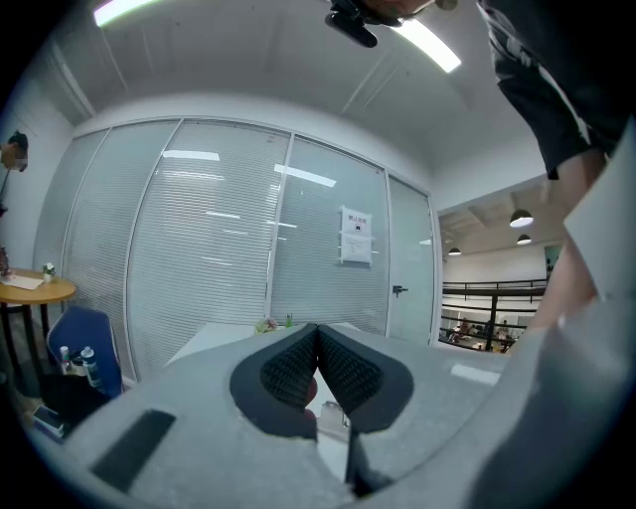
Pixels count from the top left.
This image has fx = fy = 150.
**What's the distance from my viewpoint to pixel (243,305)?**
90.3 cm

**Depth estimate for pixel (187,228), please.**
81.0 cm

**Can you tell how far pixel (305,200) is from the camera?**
114.3 cm

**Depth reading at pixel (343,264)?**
120.5 cm

